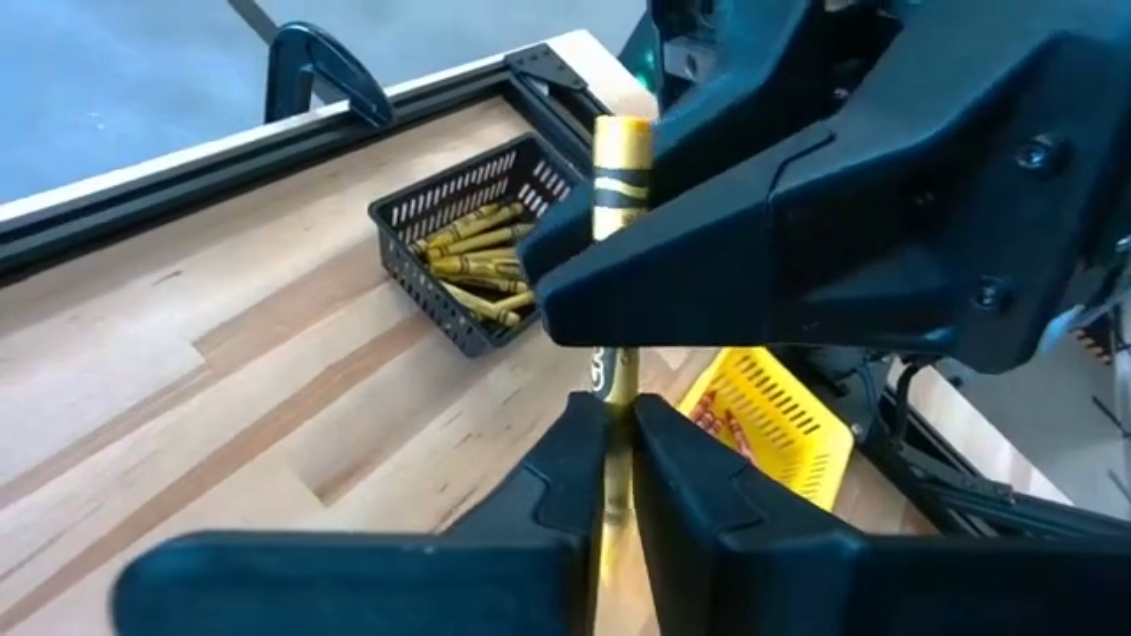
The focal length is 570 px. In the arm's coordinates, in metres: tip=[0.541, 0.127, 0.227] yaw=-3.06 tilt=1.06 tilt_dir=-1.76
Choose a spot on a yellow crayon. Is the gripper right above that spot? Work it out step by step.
Yellow crayon: pixel (617, 168)
Going straight down, the gripper lands at: (622, 422)
Offset right in the picture ~ -0.020 m
Offset up in the picture ~ 0.022 m
Picture right, in the arm's axes = (cos(yaw), sin(yaw)) = (cos(-3.06), sin(-3.06)) = (-0.997, -0.082)
Picture up, in the arm's axes = (-sin(yaw), cos(yaw)) = (0.082, -0.997)
Move = offset right * picture right + offset up * picture up = -0.020 * (-0.997, -0.082) + 0.022 * (0.082, -0.997) = (0.022, -0.020) m
New position = tip + move = (0.541, 0.127) + (0.022, -0.020) = (0.563, 0.107) m
Distance to move = sqrt(0.022**2 + (-0.020)**2) = 0.030 m
Lined up (within 0.02 m)? 0.030 >= 0.02, so no
